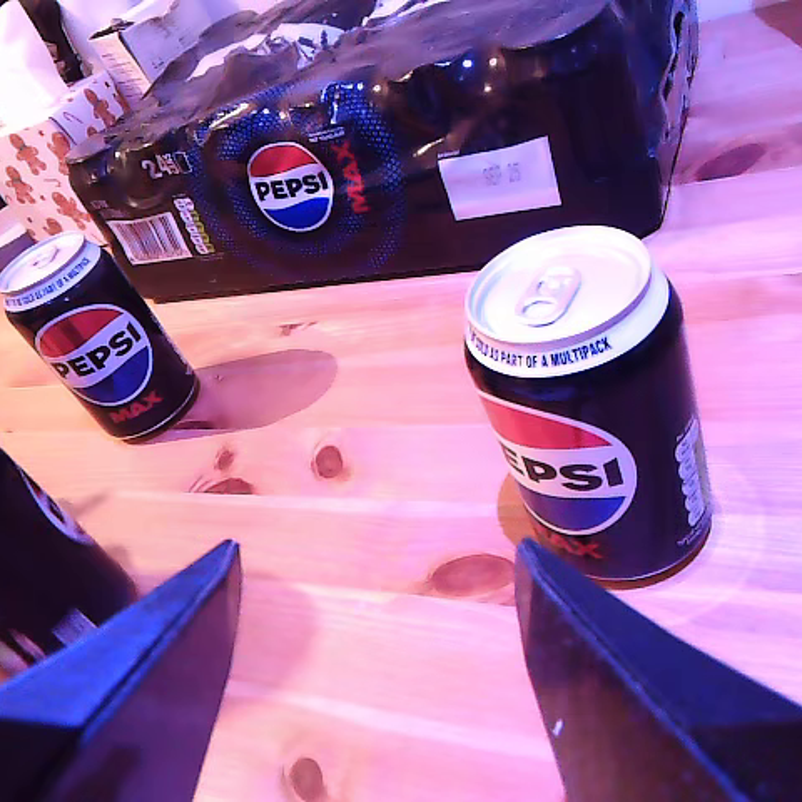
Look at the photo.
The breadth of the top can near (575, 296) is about 5.6 cm.
